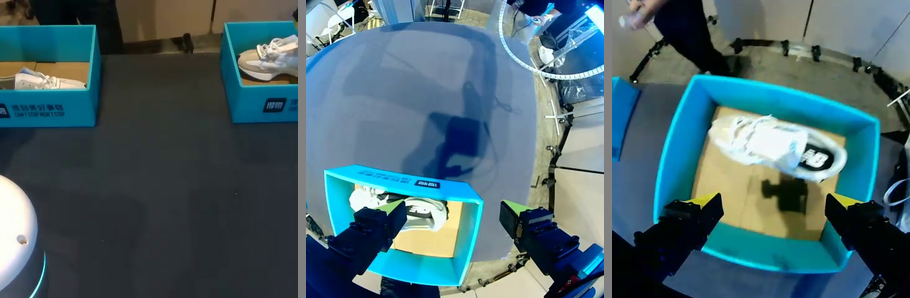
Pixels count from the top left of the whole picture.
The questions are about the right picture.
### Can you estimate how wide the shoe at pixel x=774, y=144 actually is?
The shoe at pixel x=774, y=144: about 3 inches.

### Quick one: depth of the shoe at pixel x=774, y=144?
Its depth is about 10 inches.

